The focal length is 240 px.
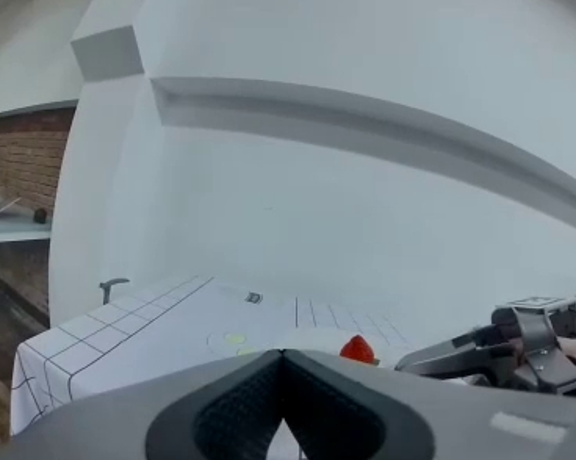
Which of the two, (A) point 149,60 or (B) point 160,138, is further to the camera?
(B) point 160,138

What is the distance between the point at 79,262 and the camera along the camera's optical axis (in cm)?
79.2

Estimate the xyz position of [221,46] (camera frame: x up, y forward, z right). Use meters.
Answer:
(0.687, 0.740, -0.245)

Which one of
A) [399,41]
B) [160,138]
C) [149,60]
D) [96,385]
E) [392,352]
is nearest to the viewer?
[96,385]

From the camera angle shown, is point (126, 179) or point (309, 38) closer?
point (309, 38)

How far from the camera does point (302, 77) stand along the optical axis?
2.332ft

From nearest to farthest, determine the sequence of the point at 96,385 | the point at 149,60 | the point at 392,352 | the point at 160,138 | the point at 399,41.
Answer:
the point at 96,385, the point at 392,352, the point at 399,41, the point at 149,60, the point at 160,138

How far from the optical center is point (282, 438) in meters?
0.201

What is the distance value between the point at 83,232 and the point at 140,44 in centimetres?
76.3

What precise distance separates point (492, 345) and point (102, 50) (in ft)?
4.380

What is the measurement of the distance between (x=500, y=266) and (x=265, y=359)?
1.135m

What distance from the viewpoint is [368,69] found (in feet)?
2.252

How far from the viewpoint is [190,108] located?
2.985 feet

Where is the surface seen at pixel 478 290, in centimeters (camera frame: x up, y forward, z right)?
(-24.0, 79.6, 78.0)

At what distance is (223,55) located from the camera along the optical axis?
73.9cm

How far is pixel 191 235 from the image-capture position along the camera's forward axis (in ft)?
2.993

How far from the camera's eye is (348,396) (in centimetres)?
6.5

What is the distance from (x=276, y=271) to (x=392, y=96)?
73.6cm

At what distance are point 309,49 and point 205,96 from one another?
0.464 meters

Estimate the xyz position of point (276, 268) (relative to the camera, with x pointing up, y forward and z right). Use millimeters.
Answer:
(-145, 879, -44)

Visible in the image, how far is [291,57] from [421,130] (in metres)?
0.543

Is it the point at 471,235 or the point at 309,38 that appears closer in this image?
the point at 309,38

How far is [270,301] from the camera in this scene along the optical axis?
67.0 centimetres
